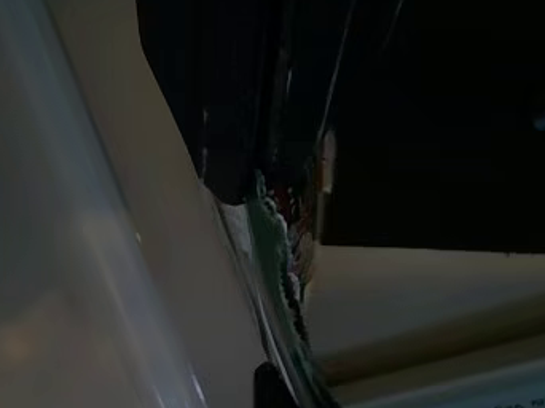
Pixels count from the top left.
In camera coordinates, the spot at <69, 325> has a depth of 15.5 in.
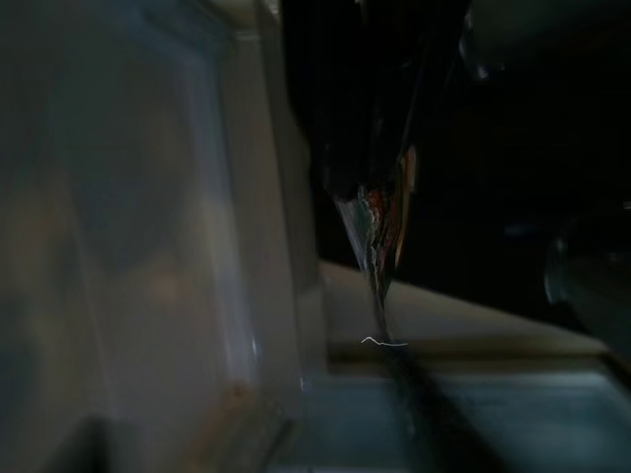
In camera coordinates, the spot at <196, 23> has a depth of 14.0 in.
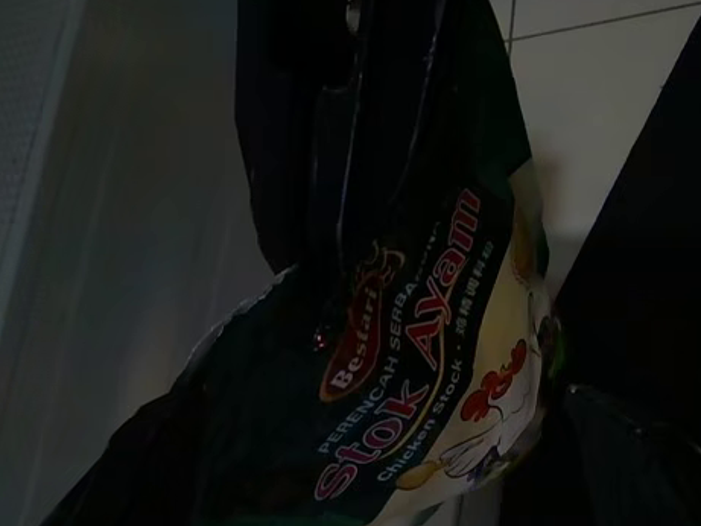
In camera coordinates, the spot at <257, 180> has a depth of 3.9 in.
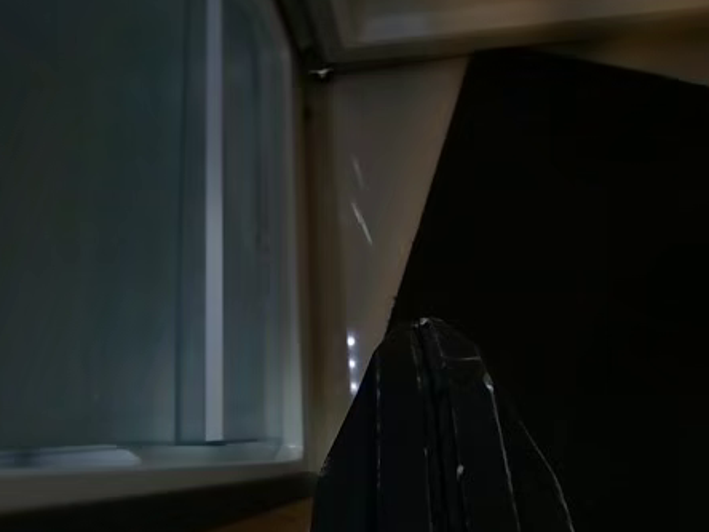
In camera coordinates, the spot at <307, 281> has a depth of 28.5 in.
